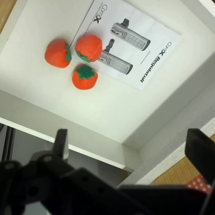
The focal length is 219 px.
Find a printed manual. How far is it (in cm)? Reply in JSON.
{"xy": [154, 39], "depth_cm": 46.7}
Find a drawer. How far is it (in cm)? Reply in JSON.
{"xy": [107, 110], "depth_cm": 56.8}
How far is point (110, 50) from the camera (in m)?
0.472
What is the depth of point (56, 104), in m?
0.539
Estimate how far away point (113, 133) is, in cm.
61.7
